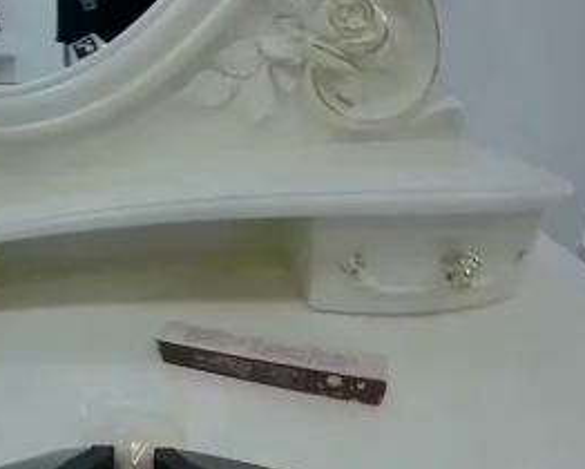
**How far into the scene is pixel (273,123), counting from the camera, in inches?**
It's about 11.6 in away.

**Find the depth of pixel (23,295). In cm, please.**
Depth: 24.1 cm.

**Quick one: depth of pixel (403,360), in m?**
I'd estimate 0.205 m.

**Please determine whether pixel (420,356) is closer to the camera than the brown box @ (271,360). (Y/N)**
N

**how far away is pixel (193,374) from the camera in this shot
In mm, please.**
It's roughly 182 mm from the lens.

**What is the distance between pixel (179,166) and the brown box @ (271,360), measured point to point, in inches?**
I get 7.5 in.

